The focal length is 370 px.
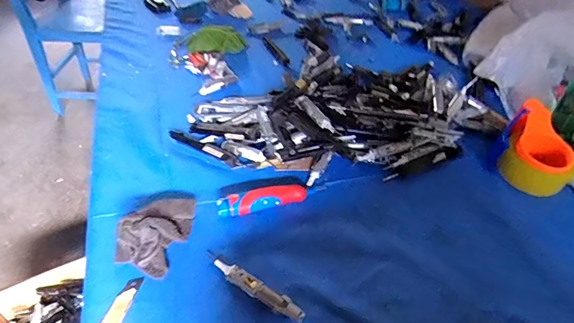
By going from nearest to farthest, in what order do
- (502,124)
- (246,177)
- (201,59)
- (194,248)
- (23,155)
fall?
1. (194,248)
2. (246,177)
3. (502,124)
4. (201,59)
5. (23,155)

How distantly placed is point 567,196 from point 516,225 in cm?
11.1

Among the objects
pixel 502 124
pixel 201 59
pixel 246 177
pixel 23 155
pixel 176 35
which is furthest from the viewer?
pixel 23 155

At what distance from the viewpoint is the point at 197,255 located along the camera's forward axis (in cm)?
47.4

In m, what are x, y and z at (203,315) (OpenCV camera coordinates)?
(-0.096, 0.178, 0.424)

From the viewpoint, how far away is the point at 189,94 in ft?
2.436

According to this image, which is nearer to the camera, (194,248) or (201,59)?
(194,248)

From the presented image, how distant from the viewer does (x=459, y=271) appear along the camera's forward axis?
47.1 centimetres

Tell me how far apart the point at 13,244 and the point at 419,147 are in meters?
1.278

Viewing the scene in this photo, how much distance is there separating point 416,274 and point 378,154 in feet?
0.663

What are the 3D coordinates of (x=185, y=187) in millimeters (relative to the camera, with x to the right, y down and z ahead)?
(-157, 39, 565)

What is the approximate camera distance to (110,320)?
41.2cm

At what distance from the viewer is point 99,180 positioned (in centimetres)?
56.8

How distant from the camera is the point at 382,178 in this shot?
0.579 m

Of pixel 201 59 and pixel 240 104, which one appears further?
pixel 201 59

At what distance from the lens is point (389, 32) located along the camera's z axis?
97.4cm

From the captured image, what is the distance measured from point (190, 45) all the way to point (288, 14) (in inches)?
13.36

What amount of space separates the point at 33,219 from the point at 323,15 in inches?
46.01

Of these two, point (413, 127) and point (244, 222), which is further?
point (413, 127)

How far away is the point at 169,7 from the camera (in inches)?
41.61

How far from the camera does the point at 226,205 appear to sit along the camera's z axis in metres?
0.511

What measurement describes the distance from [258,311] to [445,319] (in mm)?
216

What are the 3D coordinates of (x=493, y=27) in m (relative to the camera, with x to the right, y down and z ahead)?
(0.512, -0.333, 0.905)
